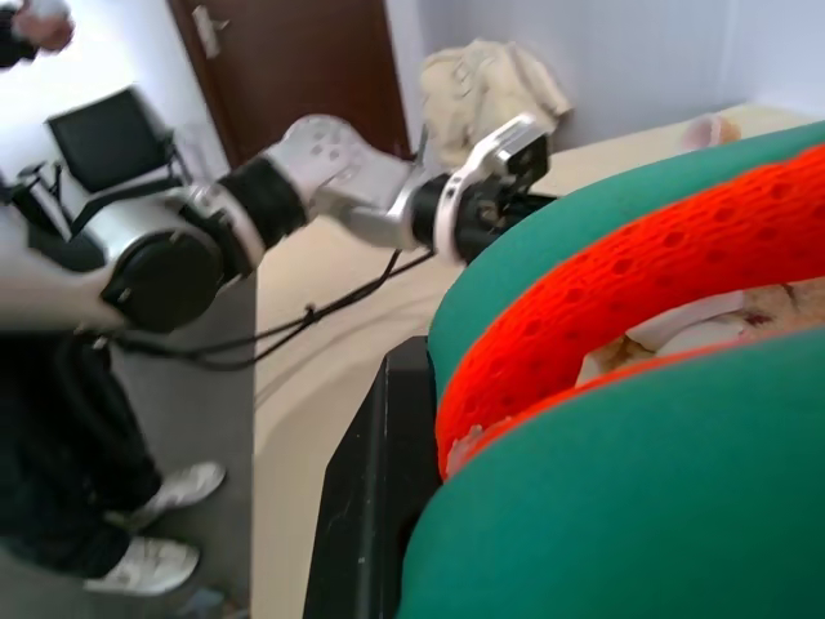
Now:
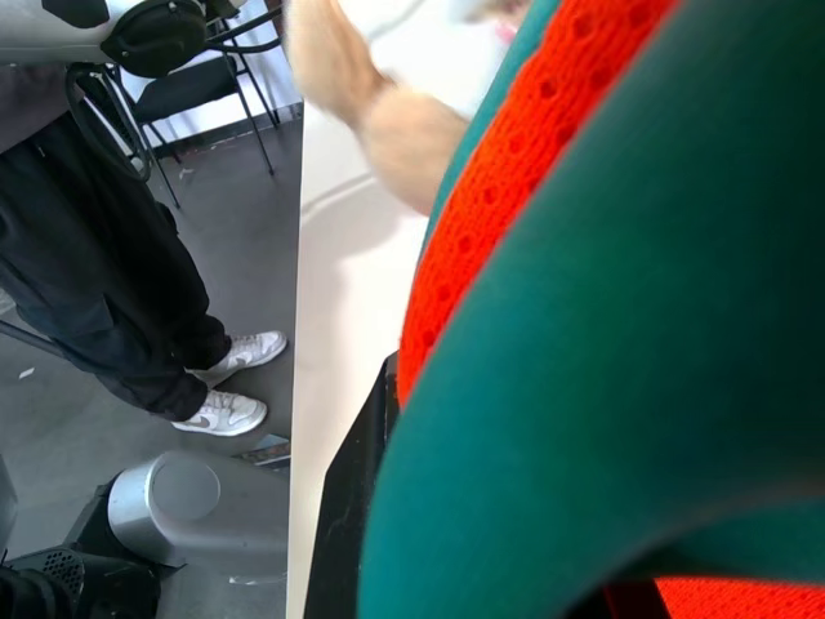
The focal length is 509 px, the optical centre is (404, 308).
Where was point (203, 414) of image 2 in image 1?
[122, 567]
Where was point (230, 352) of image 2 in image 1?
[159, 491]
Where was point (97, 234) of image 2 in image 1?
[14, 375]
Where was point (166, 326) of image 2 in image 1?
[87, 470]
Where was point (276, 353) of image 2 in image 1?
[213, 489]
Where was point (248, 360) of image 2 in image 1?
[179, 498]
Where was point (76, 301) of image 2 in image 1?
out of view
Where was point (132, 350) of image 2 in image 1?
[43, 503]
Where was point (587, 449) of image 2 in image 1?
out of view
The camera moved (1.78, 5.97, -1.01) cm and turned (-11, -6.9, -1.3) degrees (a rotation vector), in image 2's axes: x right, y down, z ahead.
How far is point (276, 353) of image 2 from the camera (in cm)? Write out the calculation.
In image 1: (213, 489)
Lens distortion: small
Without the rotation = (213, 489) rotated by (11, 6.9, 1.3) degrees = (285, 377)
Shift in y = 377 - 353 = 24 px
Pixels from centre = 377 - 308 = 69 px
Depth = (focal length * move down - pixels from centre * move ahead) / shift = (509 * 5.97 - 69 * (-1.01)) / 24 = (3038.73 - (-69.69)) / 24 = 3108.42 / 24 = 129.5 cm
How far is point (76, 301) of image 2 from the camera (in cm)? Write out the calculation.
In image 1: out of view, so can't triangulate
Depth by eye: about 82.5 cm
